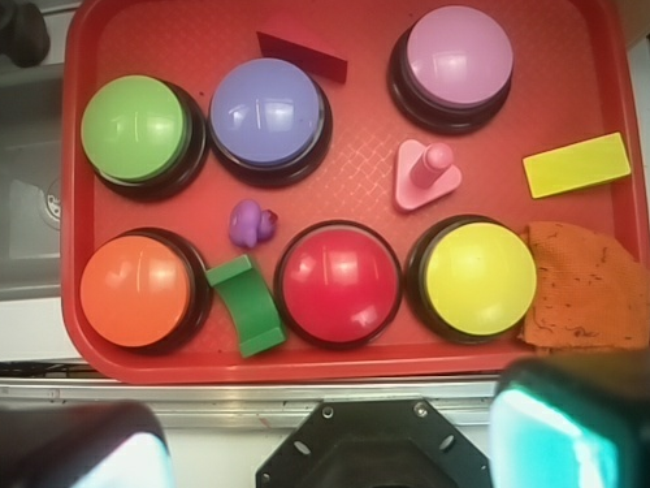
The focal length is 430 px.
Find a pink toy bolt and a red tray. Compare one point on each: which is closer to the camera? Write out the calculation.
Pink toy bolt: at (428, 176), depth ≈ 26.6 cm
Red tray: at (180, 26), depth ≈ 30.9 cm
Depths: 26.6 < 30.9
Closer: pink toy bolt
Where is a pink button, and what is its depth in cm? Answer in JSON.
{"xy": [460, 54], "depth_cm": 27.2}
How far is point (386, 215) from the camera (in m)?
0.301
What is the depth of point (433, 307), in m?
0.269
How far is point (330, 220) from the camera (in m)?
0.287
